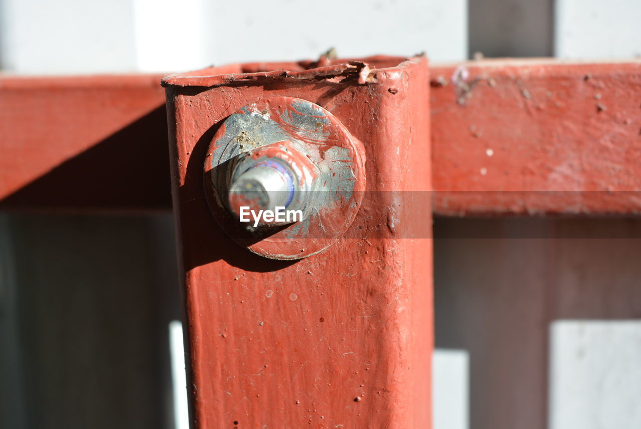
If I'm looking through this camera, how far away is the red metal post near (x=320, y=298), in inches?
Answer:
6 inches
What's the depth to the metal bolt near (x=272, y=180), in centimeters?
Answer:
14 centimeters
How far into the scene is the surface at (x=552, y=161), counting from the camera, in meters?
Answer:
0.21 meters
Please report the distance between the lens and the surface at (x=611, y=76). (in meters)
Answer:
0.20 meters
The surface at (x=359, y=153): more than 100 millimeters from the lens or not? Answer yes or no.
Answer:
yes
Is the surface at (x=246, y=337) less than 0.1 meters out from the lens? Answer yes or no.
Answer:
no
